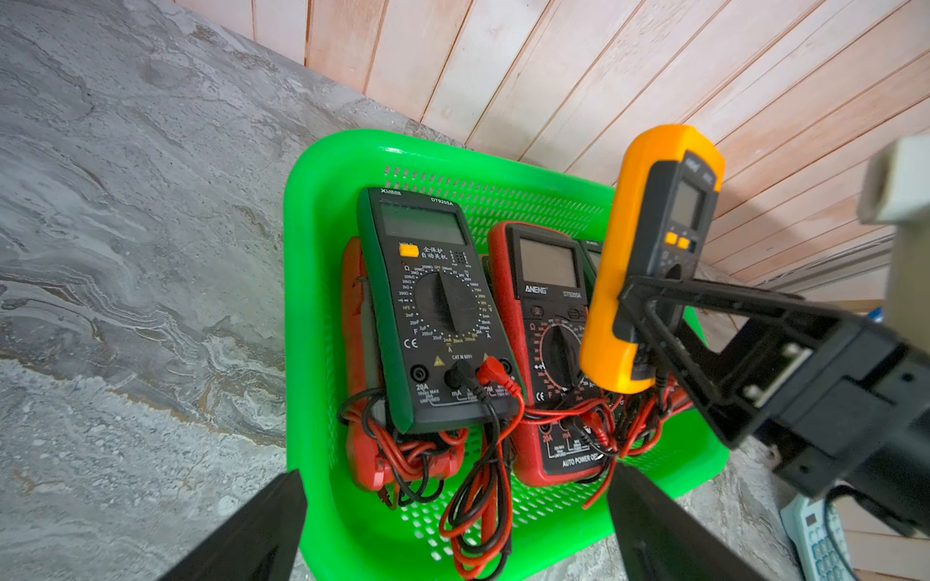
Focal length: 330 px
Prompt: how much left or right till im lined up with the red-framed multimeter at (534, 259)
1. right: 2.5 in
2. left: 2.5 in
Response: 1

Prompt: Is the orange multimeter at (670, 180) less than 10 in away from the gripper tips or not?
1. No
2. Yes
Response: 2

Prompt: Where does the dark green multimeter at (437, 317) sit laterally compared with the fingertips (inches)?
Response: left: 0.5 in

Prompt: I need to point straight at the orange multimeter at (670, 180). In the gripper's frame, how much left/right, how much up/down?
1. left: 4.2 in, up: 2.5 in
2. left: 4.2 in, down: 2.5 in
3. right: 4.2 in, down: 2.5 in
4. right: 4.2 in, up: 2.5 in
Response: 4

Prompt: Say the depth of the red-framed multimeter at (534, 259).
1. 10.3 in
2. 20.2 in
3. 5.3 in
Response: 1

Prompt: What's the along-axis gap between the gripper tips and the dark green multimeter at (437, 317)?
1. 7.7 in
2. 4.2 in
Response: 2

